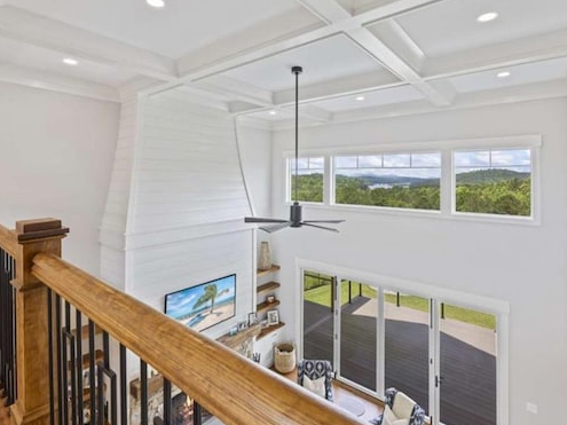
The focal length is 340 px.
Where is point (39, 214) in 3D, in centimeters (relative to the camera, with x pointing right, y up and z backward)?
(-296, -2, -420)

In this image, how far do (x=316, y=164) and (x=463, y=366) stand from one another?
4.25 m

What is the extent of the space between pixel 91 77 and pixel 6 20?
5.67ft

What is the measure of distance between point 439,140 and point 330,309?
386 cm

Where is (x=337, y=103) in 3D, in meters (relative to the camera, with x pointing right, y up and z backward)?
(0.85, 1.73, -5.30)

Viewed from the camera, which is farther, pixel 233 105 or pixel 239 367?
pixel 233 105

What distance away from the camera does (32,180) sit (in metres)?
4.08

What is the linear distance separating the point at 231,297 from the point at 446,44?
481cm

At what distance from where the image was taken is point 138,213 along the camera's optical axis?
4572mm

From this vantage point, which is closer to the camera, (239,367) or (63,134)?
(239,367)

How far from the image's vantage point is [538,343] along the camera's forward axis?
429 centimetres

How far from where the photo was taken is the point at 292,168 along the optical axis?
712 centimetres

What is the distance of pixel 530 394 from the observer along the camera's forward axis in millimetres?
4397

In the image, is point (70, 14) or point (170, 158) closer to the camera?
point (70, 14)

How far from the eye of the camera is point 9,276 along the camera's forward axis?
4.95 feet

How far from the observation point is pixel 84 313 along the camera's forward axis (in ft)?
3.00

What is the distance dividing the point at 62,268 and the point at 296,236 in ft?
19.1

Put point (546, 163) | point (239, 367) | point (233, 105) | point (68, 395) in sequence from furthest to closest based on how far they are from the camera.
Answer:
1. point (233, 105)
2. point (546, 163)
3. point (68, 395)
4. point (239, 367)

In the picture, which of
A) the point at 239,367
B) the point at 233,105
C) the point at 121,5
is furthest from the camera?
the point at 233,105

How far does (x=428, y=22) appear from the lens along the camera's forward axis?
262 cm

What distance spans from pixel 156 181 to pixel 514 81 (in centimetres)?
478

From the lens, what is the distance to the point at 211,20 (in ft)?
8.63

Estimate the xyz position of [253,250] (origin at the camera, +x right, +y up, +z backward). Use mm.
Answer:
(-548, -691, -6352)
